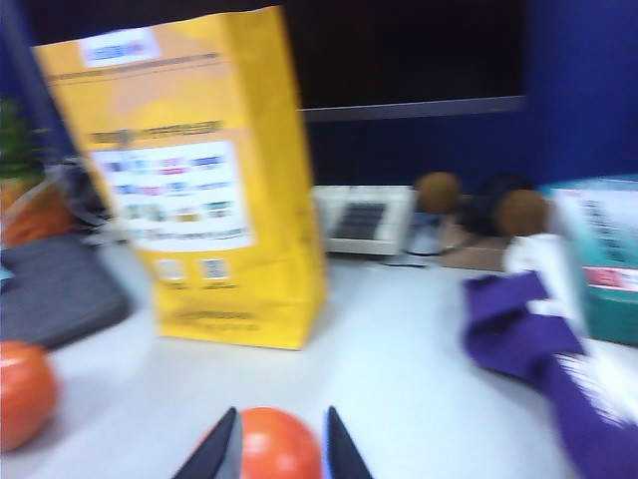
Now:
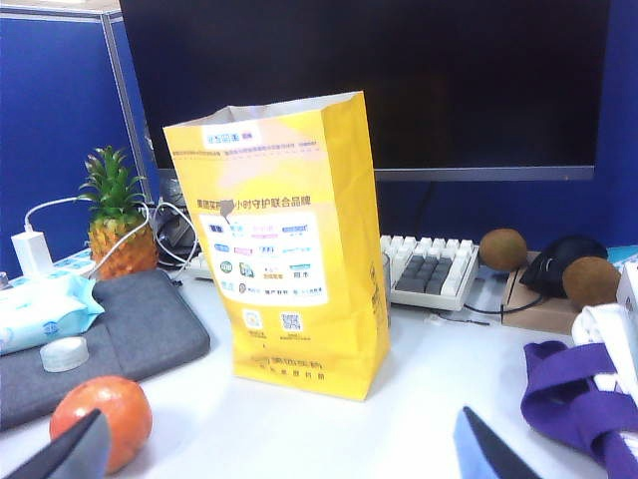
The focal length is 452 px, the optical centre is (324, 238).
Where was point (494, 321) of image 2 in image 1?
[432, 263]
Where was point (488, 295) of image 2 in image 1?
[425, 239]
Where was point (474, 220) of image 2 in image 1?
[407, 166]
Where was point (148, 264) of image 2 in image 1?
[58, 229]
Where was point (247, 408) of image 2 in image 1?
[170, 369]
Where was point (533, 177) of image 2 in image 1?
[466, 111]
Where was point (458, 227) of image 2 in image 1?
[392, 174]
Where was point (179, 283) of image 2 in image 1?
[95, 247]
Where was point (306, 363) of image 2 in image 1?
[235, 315]
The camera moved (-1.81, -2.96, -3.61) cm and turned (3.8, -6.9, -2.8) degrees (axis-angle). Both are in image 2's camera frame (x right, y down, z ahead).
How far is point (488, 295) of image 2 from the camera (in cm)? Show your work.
Same point in image 1: (425, 239)
Lens distortion: small
Corrected for the turn = (425, 239) rotated by (-3.8, 6.9, 2.8) degrees = (483, 276)
Shift in y = 276 − 295 = -19 px
Pixels from centre = 276 − 238 = 38 px
Depth = (focal length × move down − pixels from centre × move ahead) / shift = (452 × (-2.96) − 38 × (-3.61)) / (-19) = (-1337.92 − (-137.18)) / (-19) = -1200.74 / (-19) = 63.2 cm
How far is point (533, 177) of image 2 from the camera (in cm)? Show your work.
Same point in image 1: (466, 111)
Lens distortion: small
Corrected for the turn = (466, 111) rotated by (-3.8, 6.9, 2.8) degrees = (531, 146)
Shift in y = 146 − 177 = -31 px
Pixels from centre = 146 − 238 = -92 px
Depth = (focal length × move down − pixels from centre × move ahead) / shift = (452 × (-2.96) − (-92) × (-3.61)) / (-31) = (-1337.92 − 332.12) / (-31) = -1670.04 / (-31) = 53.9 cm
